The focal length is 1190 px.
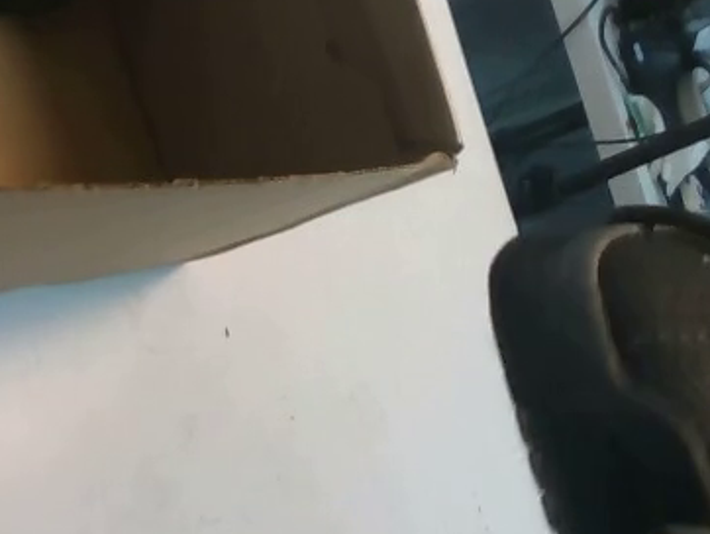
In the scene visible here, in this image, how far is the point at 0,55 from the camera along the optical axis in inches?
16.91

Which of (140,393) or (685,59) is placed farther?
(685,59)

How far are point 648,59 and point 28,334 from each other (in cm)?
140.2

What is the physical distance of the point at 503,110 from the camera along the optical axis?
68.27 inches

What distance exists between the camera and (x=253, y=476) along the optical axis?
19.53 inches

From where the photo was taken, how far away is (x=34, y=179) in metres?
0.423

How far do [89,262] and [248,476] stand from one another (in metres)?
0.153

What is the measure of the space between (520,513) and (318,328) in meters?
0.231

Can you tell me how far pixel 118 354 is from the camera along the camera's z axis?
1.457 ft

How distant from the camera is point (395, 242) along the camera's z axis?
2.291 feet

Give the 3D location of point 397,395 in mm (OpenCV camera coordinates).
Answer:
(23, 69, 639)

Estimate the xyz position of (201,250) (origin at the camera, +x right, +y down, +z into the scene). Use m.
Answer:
(-0.058, -0.006, 0.449)

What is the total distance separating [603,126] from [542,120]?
267mm

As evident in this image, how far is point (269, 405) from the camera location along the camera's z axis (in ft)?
1.721

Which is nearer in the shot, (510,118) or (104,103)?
(104,103)

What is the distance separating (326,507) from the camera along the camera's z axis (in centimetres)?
54.0

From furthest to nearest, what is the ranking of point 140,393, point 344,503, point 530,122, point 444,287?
point 530,122 > point 444,287 > point 344,503 > point 140,393

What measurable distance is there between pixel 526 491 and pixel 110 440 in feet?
1.307

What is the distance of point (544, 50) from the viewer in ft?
5.476

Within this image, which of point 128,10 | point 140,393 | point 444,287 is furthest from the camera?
point 444,287

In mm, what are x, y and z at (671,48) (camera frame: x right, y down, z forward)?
(442, -304, 1747)

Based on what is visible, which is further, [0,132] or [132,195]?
[0,132]

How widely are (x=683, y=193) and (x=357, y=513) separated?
3.681 ft
